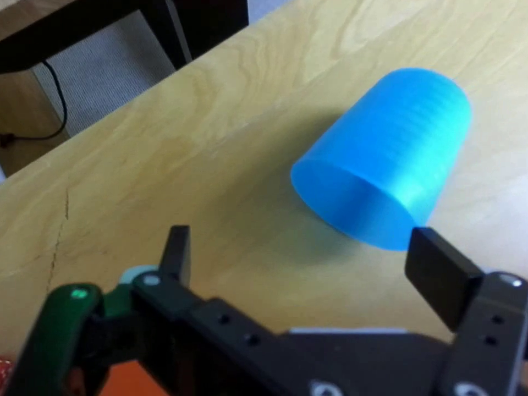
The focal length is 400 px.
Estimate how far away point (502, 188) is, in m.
0.250
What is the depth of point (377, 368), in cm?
8.5
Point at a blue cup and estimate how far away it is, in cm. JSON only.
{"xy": [370, 172], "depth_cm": 18.6}
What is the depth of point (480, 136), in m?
0.260
